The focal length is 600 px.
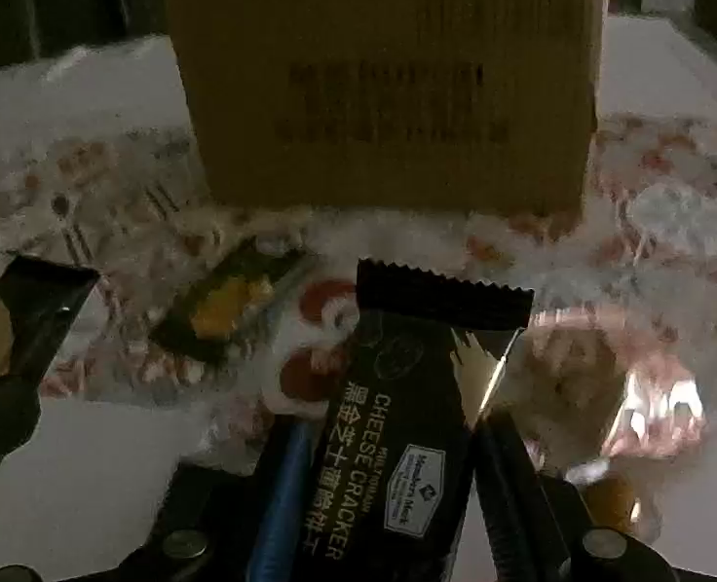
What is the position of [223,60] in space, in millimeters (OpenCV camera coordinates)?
(-74, -123, 302)

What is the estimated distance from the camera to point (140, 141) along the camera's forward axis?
47.4 centimetres

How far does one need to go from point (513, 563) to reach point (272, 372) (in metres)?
0.20

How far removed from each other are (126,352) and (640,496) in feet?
0.79

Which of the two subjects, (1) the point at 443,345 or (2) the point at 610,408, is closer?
(1) the point at 443,345

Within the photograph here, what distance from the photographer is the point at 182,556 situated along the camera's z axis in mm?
76

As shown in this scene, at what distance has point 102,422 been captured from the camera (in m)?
0.25

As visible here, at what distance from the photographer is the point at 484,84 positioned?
0.942 feet

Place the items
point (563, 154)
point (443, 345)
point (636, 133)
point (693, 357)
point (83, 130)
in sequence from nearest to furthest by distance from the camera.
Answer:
point (443, 345) < point (693, 357) < point (563, 154) < point (636, 133) < point (83, 130)

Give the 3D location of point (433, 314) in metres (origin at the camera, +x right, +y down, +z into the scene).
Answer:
(0.017, 0.006, 0.138)

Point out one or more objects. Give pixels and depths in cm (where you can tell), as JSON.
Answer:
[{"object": "brown cardboard box", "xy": [395, 86], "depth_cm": 29.7}, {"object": "shiny clear bag", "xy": [648, 397]}, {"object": "cheese cracker pack", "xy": [399, 475], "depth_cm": 11.6}]

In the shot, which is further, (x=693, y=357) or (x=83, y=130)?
(x=83, y=130)

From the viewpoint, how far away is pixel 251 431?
0.738 feet

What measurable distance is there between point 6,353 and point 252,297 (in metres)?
0.16

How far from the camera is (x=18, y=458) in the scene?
240mm

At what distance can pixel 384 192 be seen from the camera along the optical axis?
347 millimetres

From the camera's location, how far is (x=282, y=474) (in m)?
0.10

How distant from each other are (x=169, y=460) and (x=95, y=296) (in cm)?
13.3
